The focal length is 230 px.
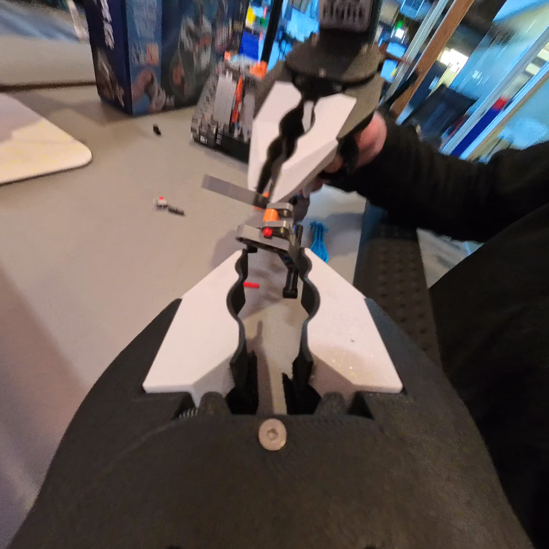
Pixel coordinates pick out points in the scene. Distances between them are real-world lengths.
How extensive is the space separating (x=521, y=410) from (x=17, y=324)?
0.365 m

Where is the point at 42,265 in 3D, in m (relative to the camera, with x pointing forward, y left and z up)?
(0.176, 0.177, 0.007)

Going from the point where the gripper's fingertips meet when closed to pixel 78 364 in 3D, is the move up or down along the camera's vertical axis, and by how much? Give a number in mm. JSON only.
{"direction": "down", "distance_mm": 73}

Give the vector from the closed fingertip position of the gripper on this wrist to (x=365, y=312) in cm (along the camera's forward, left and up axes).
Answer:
(-6.6, -3.4, -3.0)

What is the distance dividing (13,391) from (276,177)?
195 millimetres

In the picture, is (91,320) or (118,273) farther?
(118,273)

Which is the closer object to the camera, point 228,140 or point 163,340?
point 163,340

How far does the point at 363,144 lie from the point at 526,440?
10.48 inches

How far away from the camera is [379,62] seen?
17.2cm

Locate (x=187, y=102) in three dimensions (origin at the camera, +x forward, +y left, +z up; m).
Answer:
(0.447, 0.170, 0.334)

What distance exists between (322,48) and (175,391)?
0.820ft

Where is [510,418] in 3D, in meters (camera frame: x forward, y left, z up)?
(0.183, -0.187, -0.114)

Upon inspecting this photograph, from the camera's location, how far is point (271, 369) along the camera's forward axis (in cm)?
18.4

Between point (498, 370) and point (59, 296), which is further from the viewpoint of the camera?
point (498, 370)

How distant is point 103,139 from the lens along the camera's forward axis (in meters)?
0.299

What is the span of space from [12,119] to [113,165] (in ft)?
0.369

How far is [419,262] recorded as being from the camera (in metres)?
0.337

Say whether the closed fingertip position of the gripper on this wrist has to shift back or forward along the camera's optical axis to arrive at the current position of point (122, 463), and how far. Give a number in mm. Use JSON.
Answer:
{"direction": "back", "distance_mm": 107}

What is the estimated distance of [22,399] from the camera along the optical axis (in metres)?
0.127

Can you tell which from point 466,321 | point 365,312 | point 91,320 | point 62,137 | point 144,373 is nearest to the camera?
point 144,373

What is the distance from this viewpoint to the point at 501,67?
3806 millimetres

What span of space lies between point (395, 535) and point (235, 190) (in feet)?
0.446

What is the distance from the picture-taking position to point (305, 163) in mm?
151

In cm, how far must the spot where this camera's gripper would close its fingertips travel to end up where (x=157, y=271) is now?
11.8

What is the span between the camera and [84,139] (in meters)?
0.285

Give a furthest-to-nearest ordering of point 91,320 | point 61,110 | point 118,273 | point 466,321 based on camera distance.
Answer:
point 61,110 → point 466,321 → point 118,273 → point 91,320

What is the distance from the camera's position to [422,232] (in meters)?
2.390
